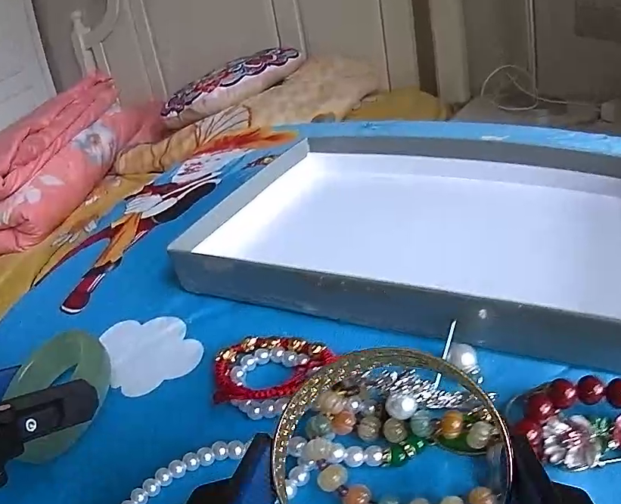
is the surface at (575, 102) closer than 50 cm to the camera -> No.
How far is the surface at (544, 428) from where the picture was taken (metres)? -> About 0.139 m from the camera.
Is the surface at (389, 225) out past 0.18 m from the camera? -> Yes.
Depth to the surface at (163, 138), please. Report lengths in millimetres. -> 1145 mm, roughly.
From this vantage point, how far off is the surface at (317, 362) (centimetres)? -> Estimated at 20.5 cm.
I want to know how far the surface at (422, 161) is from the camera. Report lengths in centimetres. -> Depth: 33.9 cm.
